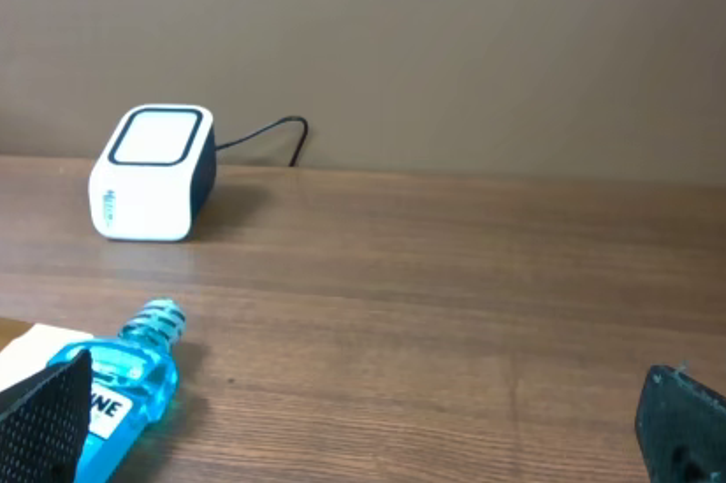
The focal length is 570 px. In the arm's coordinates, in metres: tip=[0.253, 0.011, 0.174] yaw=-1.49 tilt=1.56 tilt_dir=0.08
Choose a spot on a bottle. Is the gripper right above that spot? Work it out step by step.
Bottle: at (132, 362)
Where the gripper would land: below the picture
Offset right in the picture ≈ -0.123 m
Offset up in the picture ≈ 0.164 m
Picture right, in the arm's axes = (cos(yaw), sin(yaw)) = (cos(-1.49), sin(-1.49)) = (0.081, -0.997)
Picture up, in the arm's axes = (-sin(yaw), cos(yaw)) = (0.997, 0.081)
Move = offset right × picture right + offset up × picture up = -0.123 × (0.081, -0.997) + 0.164 × (0.997, 0.081) = (0.154, 0.136) m
Goal = tip + move = (0.253, 0.011) + (0.154, 0.136) = (0.407, 0.147) m
Distance to move = √(0.154² + 0.136²) = 0.205 m
Lined up (within 0.02 m)? 0.205 ≥ 0.02, so no
